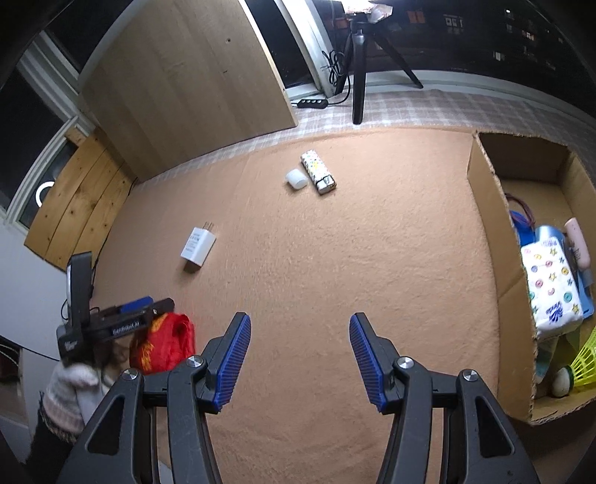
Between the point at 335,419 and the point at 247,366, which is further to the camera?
the point at 247,366

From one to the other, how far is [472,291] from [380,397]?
0.161m

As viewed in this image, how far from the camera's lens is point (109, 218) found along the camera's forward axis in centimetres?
55.2

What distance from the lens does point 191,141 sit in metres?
0.436

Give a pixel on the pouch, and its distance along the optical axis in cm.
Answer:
[167, 342], 20.8 cm

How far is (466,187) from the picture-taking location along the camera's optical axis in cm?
20.0

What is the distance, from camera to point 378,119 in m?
0.304

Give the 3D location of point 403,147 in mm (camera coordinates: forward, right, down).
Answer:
(256, 138, -146)

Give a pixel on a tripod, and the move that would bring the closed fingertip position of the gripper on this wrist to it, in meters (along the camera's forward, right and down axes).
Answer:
(357, 73), offset (0.130, 0.087, -0.318)

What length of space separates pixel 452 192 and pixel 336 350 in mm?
206

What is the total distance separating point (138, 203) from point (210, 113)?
13.23 inches

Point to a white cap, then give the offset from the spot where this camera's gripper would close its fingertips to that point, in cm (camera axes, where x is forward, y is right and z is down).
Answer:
(297, 178), offset (15.6, -0.4, -13.9)

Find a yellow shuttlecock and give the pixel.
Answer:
(585, 365)

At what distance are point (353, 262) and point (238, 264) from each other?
13.6 centimetres

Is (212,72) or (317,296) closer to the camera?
(317,296)

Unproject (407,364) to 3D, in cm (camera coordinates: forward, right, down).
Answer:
(7.0, 3.9, 3.8)

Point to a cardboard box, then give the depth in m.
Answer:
(488, 222), 0.160 m

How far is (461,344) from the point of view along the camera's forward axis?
147 millimetres

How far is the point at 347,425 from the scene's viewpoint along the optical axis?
0.154 meters

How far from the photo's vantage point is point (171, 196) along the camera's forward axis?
1.431 feet

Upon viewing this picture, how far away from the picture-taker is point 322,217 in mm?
255

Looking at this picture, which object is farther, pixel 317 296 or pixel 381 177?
pixel 381 177

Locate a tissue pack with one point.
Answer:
[548, 282]
